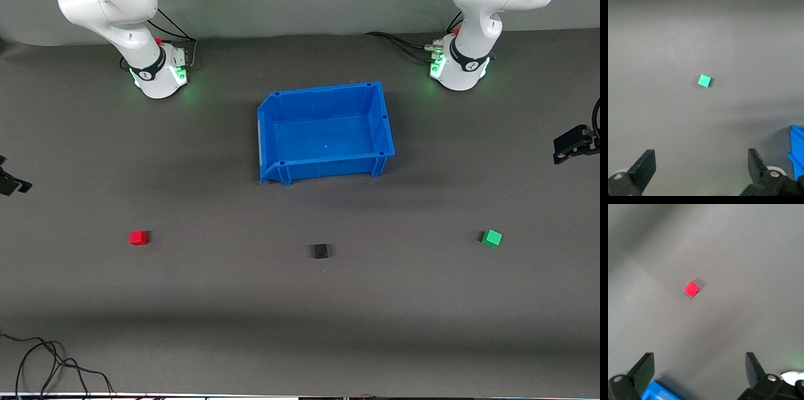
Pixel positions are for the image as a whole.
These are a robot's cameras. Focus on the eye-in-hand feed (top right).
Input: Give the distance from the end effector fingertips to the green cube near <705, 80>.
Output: 15.9 inches
